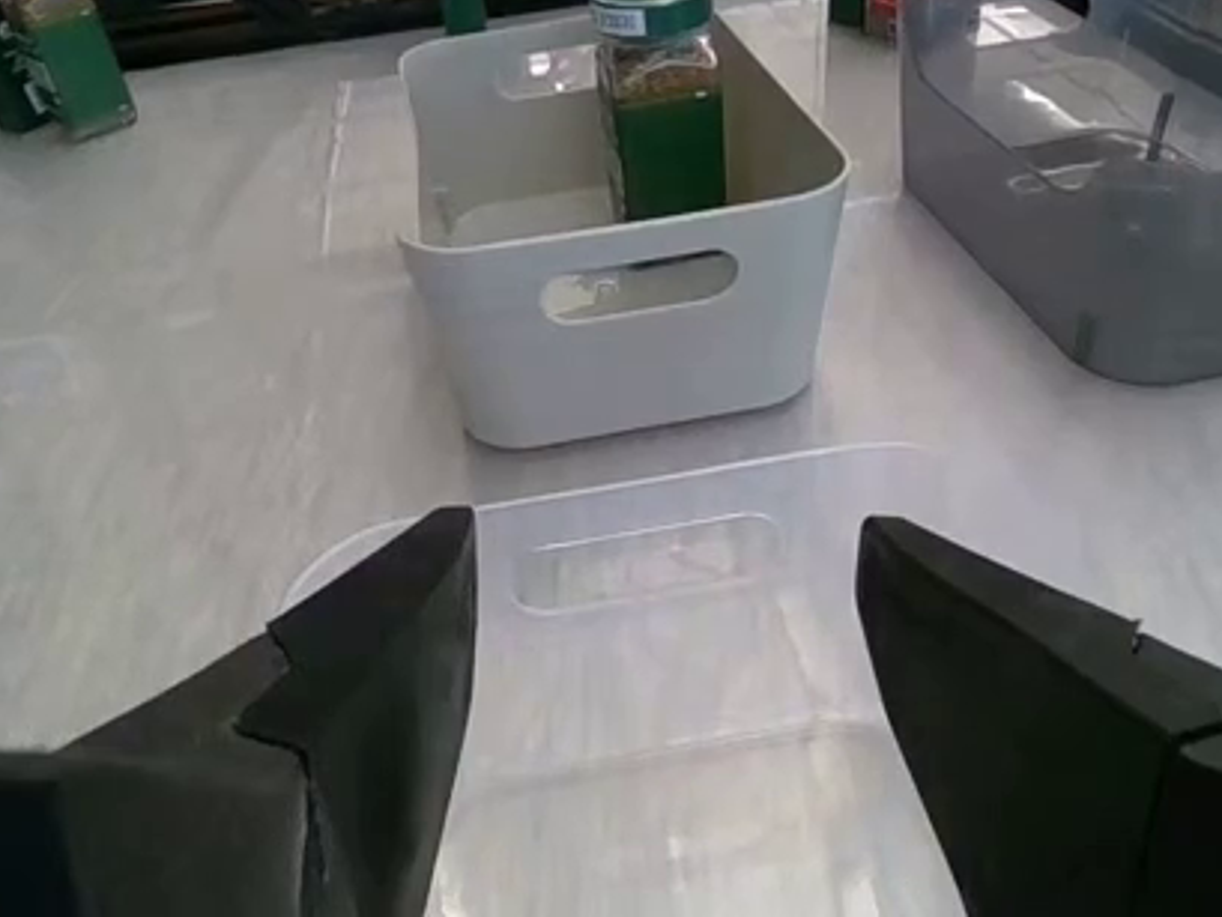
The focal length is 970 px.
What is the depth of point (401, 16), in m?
0.730
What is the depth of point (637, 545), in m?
0.294
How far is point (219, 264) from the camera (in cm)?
46.1
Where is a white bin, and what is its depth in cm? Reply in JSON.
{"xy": [602, 339], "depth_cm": 30.0}
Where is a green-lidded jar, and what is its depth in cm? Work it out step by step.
Pixel: (661, 79)
Edge pixels: (600, 99), (722, 85)
Size in pixels = sqrt((722 - 600)^2 + (99 - 85)^2) = 123 px
Physical size ≈ 4.5 cm
Depth = focal length * physical size / size in pixels = 970 * 4.5 / 123 = 35.5 cm
